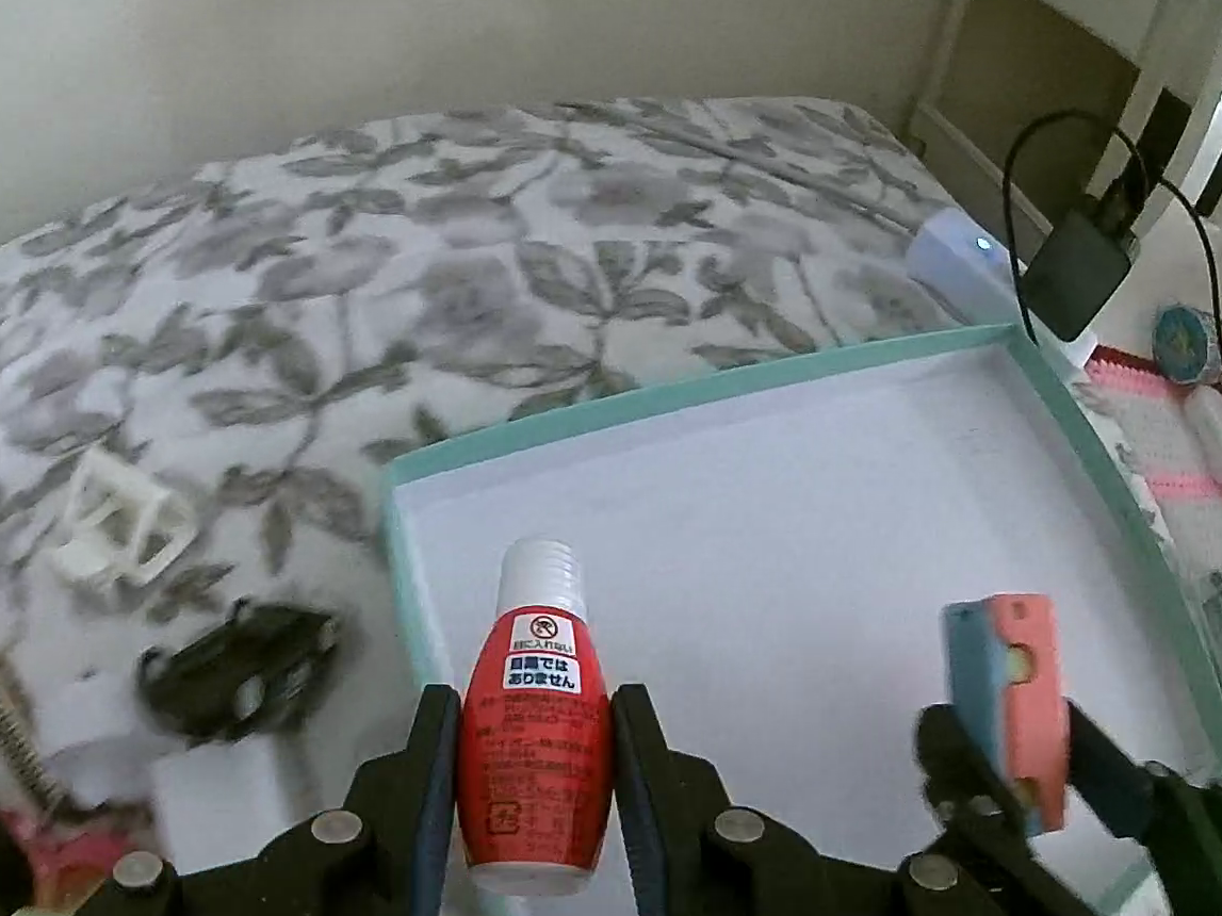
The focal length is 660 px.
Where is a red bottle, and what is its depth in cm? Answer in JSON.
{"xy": [533, 734], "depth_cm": 10.0}
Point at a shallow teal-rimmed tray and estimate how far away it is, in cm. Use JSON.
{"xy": [1054, 371], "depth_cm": 21.9}
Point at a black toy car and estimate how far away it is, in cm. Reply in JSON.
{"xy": [237, 673], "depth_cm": 15.2}
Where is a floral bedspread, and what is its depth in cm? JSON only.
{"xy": [316, 274], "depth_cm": 28.3}
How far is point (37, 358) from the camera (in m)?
0.272
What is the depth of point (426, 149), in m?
0.335
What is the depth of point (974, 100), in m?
0.357
